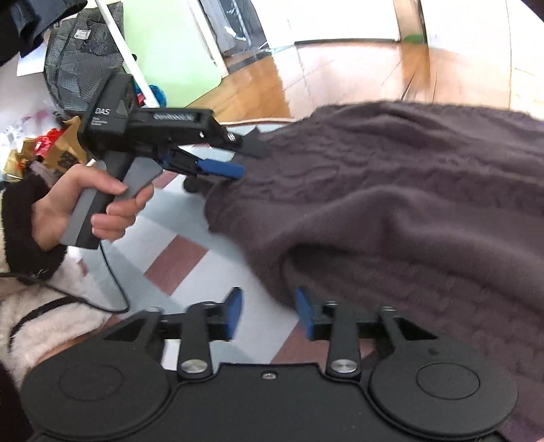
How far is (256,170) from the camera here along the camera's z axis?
352 mm

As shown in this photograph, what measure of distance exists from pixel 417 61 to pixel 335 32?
791mm

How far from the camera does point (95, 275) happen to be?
0.34 meters

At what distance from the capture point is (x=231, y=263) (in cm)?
27.1

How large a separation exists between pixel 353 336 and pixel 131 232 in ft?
1.30

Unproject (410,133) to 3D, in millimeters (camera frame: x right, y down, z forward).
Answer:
(190, -139, 280)

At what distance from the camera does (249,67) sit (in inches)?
42.70

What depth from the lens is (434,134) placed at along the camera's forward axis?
10.53 inches

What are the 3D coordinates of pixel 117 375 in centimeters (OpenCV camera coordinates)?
(-3.7, 3.4, 4.8)

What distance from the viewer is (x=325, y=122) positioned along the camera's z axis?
36.6 centimetres

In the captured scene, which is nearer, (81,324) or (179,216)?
(81,324)

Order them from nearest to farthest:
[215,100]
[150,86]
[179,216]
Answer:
[179,216], [150,86], [215,100]

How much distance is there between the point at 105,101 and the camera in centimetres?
17.9

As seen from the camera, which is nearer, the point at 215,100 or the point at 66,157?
the point at 66,157

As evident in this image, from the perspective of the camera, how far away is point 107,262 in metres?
0.35

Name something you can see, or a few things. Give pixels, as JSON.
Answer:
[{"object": "blanket", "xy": [252, 218]}]

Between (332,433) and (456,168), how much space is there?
12.12 inches

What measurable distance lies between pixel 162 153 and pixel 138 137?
0.03 metres
